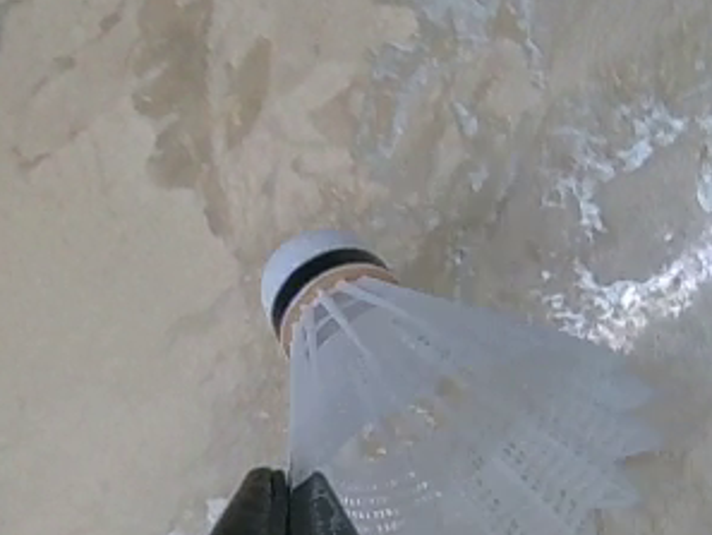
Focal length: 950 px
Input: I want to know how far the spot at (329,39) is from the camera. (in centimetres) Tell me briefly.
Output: Looking through the camera, the spot at (329,39) is about 24.9 centimetres away.
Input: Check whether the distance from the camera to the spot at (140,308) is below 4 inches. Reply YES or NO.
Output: NO
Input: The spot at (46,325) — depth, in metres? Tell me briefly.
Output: The distance between the lens and the spot at (46,325) is 0.273 metres.
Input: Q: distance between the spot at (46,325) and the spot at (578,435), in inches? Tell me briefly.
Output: The straight-line distance between the spot at (46,325) and the spot at (578,435) is 6.1 inches.
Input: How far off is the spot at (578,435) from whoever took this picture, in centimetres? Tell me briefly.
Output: The spot at (578,435) lies at roughly 21.1 centimetres from the camera.
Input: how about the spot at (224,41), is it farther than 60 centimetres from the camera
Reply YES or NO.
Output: NO
